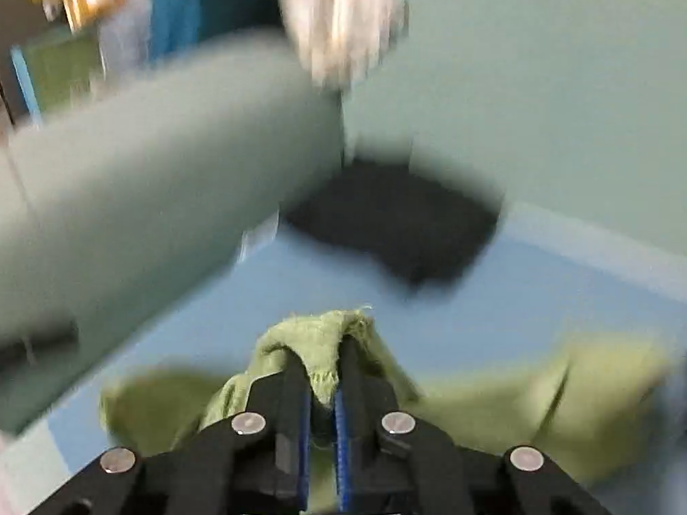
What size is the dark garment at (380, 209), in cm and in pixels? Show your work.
Actual span ≈ 19.5 cm
Opposite edges: (327, 183), (475, 257)
Span in pixels = sqrt((475 - 327)^2 + (257 - 183)^2) = 165 px
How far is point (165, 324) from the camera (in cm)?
43.6
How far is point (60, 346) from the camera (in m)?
0.41
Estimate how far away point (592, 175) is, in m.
0.41
